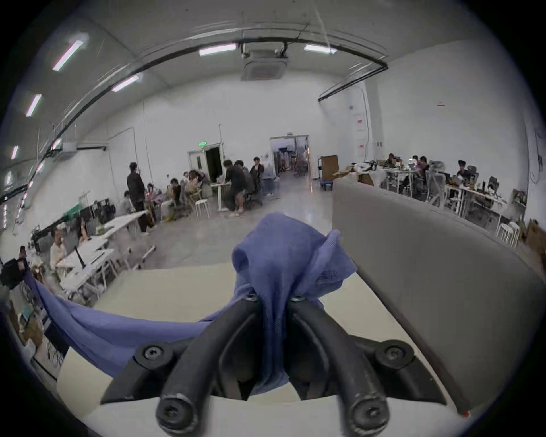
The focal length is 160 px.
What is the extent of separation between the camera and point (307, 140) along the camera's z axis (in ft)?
21.117

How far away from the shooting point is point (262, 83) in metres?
5.267

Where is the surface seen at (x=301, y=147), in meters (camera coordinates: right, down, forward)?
(1.238, -3.095, 6.523)

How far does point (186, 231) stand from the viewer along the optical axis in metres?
3.212

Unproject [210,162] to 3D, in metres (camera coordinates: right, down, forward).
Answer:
(-2.623, -2.327, 6.152)

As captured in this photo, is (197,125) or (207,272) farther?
(197,125)

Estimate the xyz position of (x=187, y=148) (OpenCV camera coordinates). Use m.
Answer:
(-3.535, -2.900, 5.688)

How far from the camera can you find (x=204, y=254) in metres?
2.310

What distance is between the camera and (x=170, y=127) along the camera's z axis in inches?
205.28

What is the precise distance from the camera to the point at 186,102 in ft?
16.390

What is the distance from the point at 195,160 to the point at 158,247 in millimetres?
4611

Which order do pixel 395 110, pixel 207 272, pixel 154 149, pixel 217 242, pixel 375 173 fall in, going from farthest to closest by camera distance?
pixel 154 149 → pixel 395 110 → pixel 375 173 → pixel 217 242 → pixel 207 272

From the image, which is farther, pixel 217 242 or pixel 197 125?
pixel 197 125

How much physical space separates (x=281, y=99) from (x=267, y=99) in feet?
1.947

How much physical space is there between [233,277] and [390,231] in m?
0.943

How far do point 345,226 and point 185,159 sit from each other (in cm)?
682.1

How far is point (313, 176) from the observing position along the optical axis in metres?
7.024

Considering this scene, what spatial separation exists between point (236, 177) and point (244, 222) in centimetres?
106.0

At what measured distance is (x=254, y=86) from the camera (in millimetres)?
5273

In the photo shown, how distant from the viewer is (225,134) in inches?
229.12

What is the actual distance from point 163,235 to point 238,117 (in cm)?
526.9

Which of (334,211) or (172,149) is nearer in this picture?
(334,211)

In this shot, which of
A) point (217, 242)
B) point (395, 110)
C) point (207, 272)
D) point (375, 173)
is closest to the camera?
point (207, 272)
